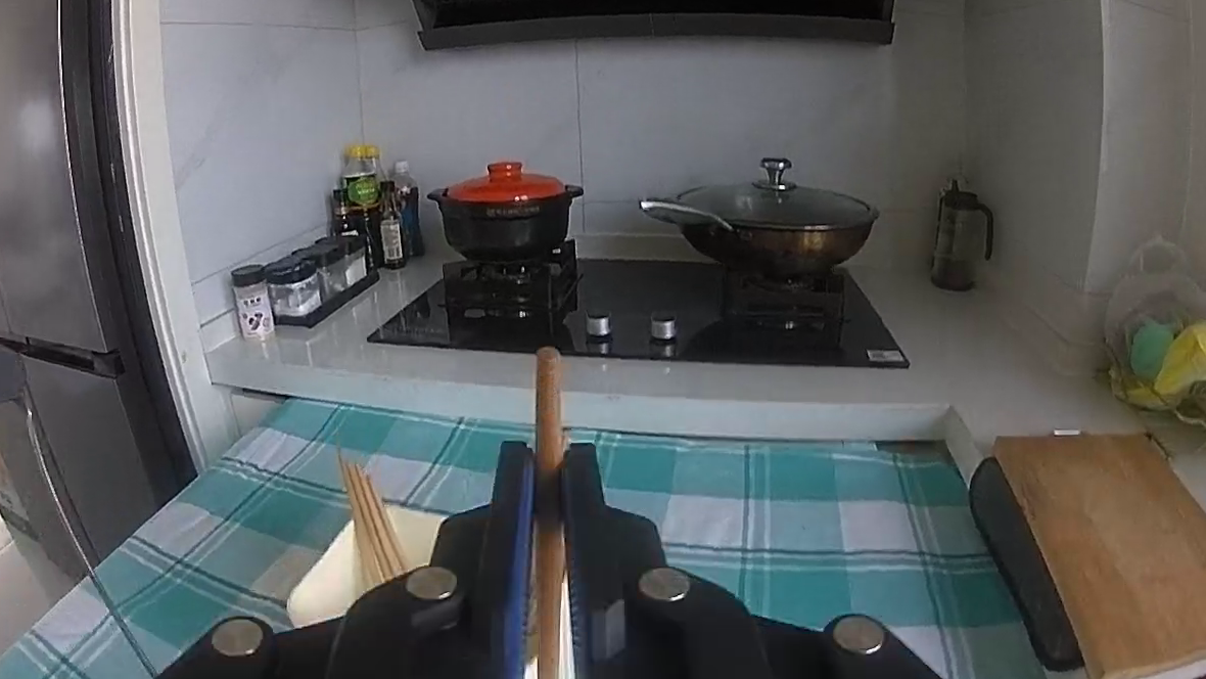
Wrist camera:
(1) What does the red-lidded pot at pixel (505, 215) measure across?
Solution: About 22.4 cm.
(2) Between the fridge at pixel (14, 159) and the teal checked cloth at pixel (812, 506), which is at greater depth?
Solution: The fridge.
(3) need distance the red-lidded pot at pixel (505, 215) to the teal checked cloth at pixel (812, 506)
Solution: About 59.3 cm.
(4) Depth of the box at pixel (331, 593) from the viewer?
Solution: About 36.4 cm.
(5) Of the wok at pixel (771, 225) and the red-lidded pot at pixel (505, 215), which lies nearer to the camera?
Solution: The wok.
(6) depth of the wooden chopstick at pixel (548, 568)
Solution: About 11.5 cm.
